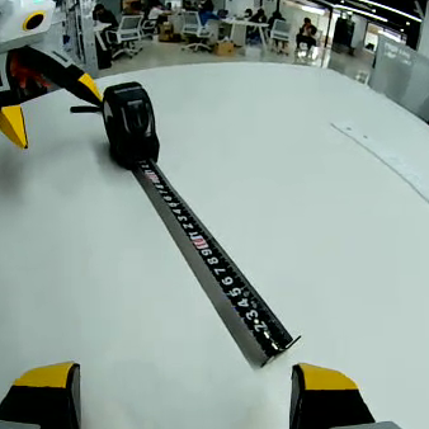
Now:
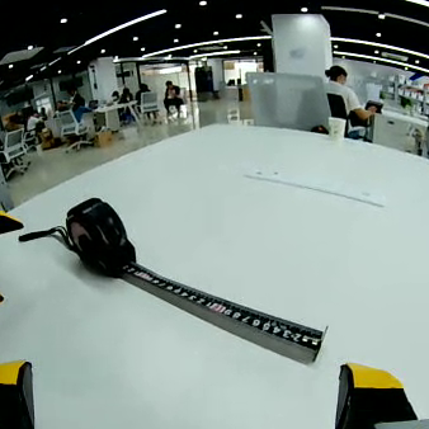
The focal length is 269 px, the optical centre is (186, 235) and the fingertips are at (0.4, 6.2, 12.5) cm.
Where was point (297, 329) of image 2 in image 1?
[267, 316]
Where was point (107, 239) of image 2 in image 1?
[128, 125]
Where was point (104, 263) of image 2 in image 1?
[120, 149]
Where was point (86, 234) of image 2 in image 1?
[111, 114]
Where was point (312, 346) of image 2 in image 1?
[269, 350]
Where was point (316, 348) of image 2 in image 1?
[273, 354]
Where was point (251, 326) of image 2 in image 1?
[219, 283]
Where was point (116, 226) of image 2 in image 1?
[139, 113]
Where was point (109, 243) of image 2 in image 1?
[130, 130]
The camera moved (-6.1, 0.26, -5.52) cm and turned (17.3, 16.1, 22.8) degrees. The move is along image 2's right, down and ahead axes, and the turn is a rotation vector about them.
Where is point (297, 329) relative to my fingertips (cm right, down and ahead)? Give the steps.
In image 1: (267, 316)
Lens distortion: too large to triangulate
Depth ≈ 20.6 cm
Right of the camera ≈ 9.5 cm
Down from the camera ≈ 8.0 cm
From the fingertips = (right, down, depth) - fingertips = (9.5, 8.0, 20.6) - (0.4, 6.2, 12.5) = (9.1, 1.8, 8.1) cm
Would closing now pinch that exact spot? no
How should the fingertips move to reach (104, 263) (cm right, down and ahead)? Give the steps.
In image 1: (120, 149)
Lens distortion: small
With the camera's turn undone = (120, 149) rotated by (-17.3, -16.1, -22.8) degrees = (21, 277)
Parallax in x = 21 - 104 = -83 px
Pixels from centre = 21 - 186 = -165 px
Depth = (focal length * move right - pixels from centre * move ahead) / parallax = (269 * (-6.1) - (-165) * (-5.52)) / (-83) = (-1640.9 - 910.8) / (-83) = -2551.7 / (-83) = 30.7 cm
Right of the camera ≈ -9.6 cm
Down from the camera ≈ 3.3 cm
From the fingertips = (right, down, depth) - fingertips = (-9.6, 3.3, 30.7) - (0.4, 6.2, 12.5) = (-10.0, -2.9, 18.2) cm
Would closing now pinch that exact spot? no
